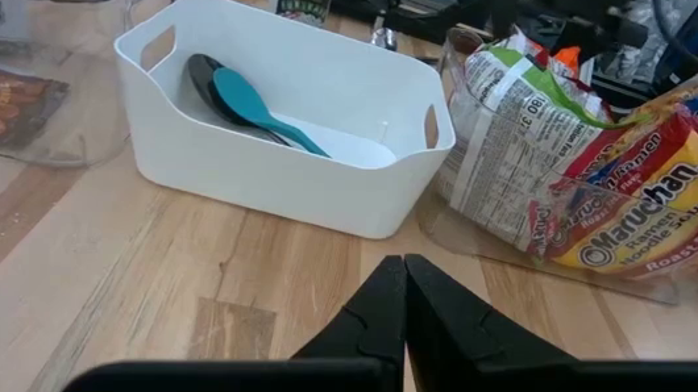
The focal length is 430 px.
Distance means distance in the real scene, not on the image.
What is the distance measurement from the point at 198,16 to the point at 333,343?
32.9 cm

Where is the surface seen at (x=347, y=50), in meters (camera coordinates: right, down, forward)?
(-0.001, -0.118, 0.347)

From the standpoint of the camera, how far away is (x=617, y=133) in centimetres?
22.7

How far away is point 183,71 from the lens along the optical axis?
0.33m

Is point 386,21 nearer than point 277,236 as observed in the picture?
No

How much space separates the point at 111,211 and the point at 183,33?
0.15m

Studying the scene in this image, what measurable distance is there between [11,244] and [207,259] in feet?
0.32

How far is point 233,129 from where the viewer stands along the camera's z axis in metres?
0.34

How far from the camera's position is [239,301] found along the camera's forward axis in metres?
0.23

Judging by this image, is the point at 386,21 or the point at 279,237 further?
the point at 386,21

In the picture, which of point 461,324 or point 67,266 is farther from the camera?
point 67,266

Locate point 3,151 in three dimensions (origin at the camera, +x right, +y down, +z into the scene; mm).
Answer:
(-212, -27, 269)

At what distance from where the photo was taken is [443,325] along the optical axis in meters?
0.07

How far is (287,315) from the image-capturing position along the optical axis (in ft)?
0.77

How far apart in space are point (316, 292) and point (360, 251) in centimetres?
4.8

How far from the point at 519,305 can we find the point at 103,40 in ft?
1.06

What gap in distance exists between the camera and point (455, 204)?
31.9 cm

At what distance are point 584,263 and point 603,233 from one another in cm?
3.4

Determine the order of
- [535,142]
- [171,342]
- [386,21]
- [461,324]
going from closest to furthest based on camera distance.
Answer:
[461,324]
[171,342]
[535,142]
[386,21]

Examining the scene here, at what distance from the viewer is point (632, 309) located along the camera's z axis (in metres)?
0.31

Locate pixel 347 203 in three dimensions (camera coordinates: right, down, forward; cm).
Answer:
(-0.1, 0.5, 27.4)

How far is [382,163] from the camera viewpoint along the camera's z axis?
1.213ft

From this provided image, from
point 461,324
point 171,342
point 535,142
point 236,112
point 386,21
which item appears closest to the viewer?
point 461,324
